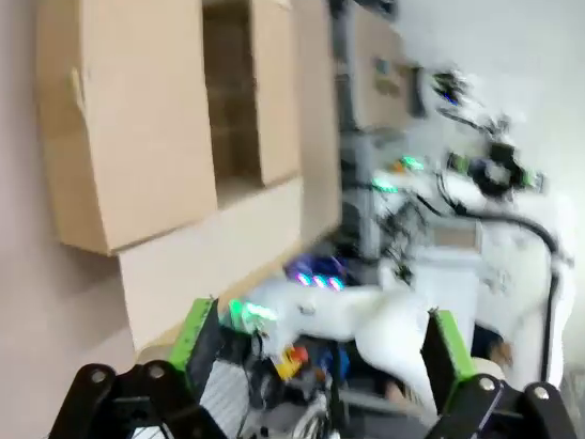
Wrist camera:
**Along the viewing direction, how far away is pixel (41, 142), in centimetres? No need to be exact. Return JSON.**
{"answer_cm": 32}

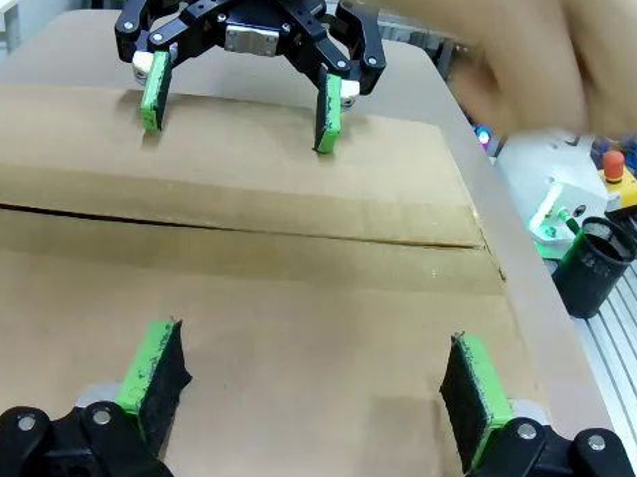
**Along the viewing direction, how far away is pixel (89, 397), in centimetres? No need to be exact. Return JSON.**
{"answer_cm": 10}

